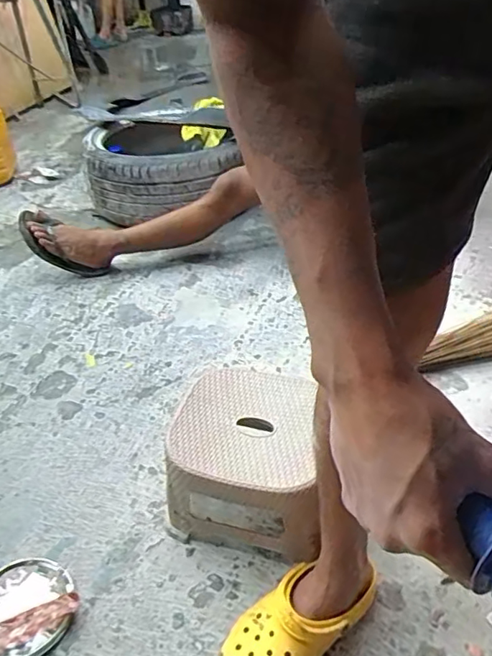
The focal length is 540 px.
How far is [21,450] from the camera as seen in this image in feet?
3.328

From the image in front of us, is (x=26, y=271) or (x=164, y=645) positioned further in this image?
(x=26, y=271)

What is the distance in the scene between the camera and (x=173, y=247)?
160.8 cm

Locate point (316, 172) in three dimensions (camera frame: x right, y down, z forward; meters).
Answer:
(0.040, -0.088, 0.306)

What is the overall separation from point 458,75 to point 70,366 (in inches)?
38.82

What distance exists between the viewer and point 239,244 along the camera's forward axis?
162.5cm

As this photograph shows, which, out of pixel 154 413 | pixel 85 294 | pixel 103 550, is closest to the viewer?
pixel 103 550

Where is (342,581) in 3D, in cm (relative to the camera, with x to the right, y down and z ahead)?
(12.6, 33.1, 71.6)

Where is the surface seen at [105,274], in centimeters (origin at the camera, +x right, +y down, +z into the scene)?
(-38.5, -14.6, 149.5)

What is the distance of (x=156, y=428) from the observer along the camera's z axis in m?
1.056

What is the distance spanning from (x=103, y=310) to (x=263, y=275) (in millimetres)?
433

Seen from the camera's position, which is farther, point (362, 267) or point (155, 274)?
point (155, 274)

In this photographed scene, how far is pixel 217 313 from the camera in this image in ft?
4.399

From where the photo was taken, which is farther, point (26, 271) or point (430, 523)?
point (26, 271)

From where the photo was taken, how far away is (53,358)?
1210 mm

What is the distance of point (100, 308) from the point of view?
53.68 inches

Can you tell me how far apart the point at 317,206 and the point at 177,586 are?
27.49 inches

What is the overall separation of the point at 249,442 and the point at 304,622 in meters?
0.245

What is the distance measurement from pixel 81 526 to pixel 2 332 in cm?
57.5

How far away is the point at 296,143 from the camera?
0.309 m

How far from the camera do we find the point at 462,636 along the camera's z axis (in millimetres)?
750

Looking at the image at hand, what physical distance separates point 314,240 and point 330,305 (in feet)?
0.126

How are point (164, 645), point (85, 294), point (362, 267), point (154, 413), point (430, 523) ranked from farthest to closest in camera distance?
point (85, 294)
point (154, 413)
point (164, 645)
point (362, 267)
point (430, 523)
